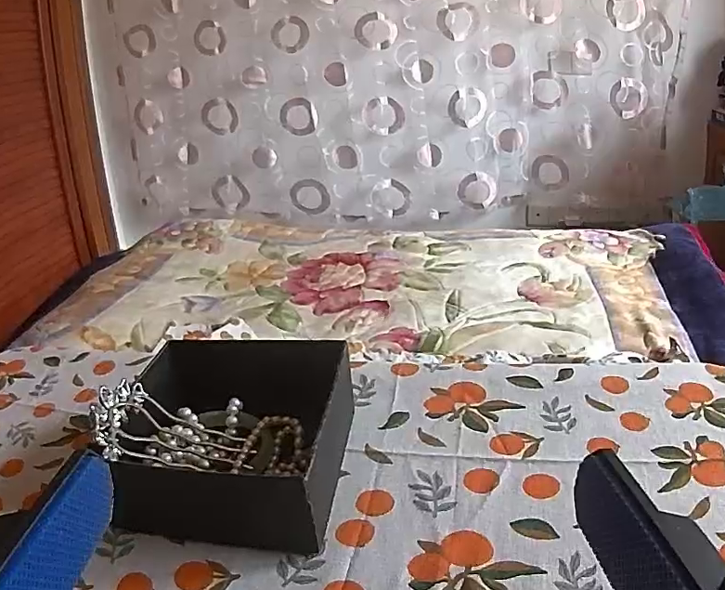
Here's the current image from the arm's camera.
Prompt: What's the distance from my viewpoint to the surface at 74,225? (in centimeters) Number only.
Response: 134

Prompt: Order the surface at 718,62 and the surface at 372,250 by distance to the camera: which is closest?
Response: surface at 372,250

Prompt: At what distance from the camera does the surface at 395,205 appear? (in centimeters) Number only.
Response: 221

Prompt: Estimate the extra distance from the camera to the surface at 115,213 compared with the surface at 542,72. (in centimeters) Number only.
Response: 45

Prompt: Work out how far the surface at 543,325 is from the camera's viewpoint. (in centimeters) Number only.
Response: 100

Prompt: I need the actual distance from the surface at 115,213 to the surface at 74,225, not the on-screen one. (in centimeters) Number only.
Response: 110

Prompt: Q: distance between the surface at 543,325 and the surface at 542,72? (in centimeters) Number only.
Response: 130

